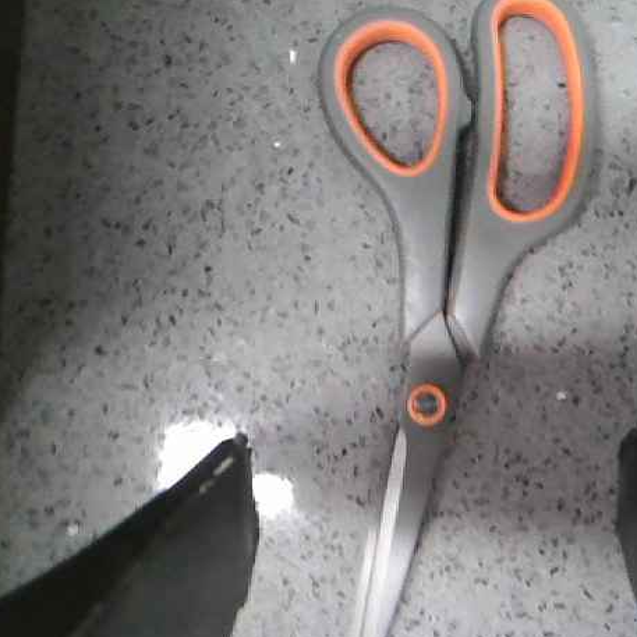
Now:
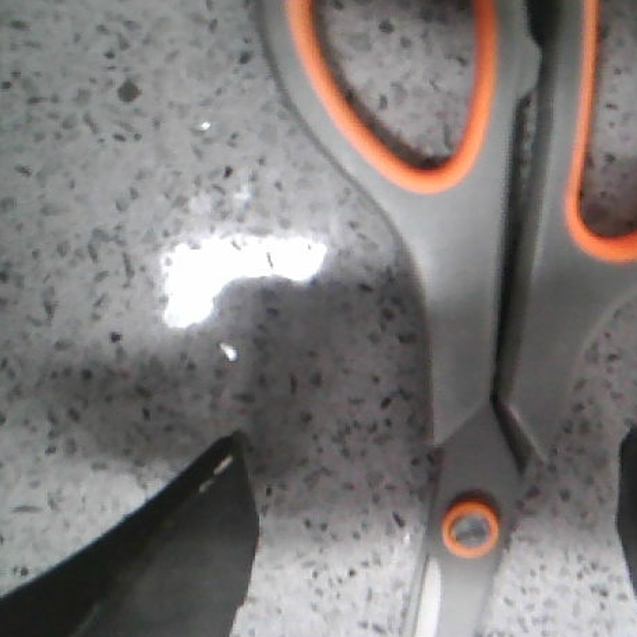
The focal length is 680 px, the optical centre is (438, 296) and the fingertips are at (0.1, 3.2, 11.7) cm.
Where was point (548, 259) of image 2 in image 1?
[478, 219]
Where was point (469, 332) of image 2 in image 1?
[428, 261]
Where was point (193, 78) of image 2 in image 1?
[276, 118]
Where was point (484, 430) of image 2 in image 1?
[437, 331]
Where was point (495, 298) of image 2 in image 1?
[445, 239]
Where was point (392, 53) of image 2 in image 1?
[390, 109]
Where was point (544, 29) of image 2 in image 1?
[473, 96]
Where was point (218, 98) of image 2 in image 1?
[289, 129]
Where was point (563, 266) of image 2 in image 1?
[488, 225]
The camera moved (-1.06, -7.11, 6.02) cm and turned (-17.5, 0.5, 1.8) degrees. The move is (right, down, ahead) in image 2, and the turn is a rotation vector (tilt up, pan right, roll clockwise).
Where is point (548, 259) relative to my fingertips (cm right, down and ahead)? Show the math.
In image 1: (478, 219)
Lens distortion: small
With the camera's turn undone = (478, 219) rotated by (17.5, -0.5, -1.8) degrees = (469, -7)
Shift in y = -7 - 259 = -266 px
Pixels from centre = -7 - 296 = -303 px
Depth = (focal length * move down - pixels from centre * move ahead) / shift = (680 * (-7.11) - (-303) * 6.02) / (-266) = (-4834.8 - (-1824.06)) / (-266) = -3010.74 / (-266) = 11.3 cm
Right of the camera = (x - centre x) * depth / focal length = (548 - 438) * 11.3 / 680 = 1.8 cm
Down from the camera = (y - centre y) * depth / focal length = (259 - 296) * 11.3 / 680 = -0.6 cm
Offset = (right, down, depth) - fingertips = (1.8, -0.6, 11.3) - (0.1, 3.2, 11.7) = (1.7, -3.8, -0.4) cm
Between the fingers? no
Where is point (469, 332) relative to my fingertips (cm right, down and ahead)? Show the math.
In image 1: (428, 261)
Lens distortion: small
With the camera's turn undone = (428, 261) rotated by (17.5, -0.5, -1.8) degrees = (417, 43)
Shift in y = 43 - 332 = -289 px
Pixels from centre = 43 - 296 = -253 px
Depth = (focal length * move down - pixels from centre * move ahead) / shift = (680 * (-7.11) - (-253) * 6.02) / (-289) = (-4834.8 - (-1523.06)) / (-289) = -3311.74 / (-289) = 11.5 cm
Right of the camera = (x - centre x) * depth / focal length = (469 - 438) * 11.5 / 680 = 0.5 cm
Down from the camera = (y - centre y) * depth / focal length = (332 - 296) * 11.5 / 680 = 0.6 cm
Offset = (right, down, depth) - fingertips = (0.5, 0.6, 11.5) - (0.1, 3.2, 11.7) = (0.4, -2.6, -0.2) cm
Between the fingers? no
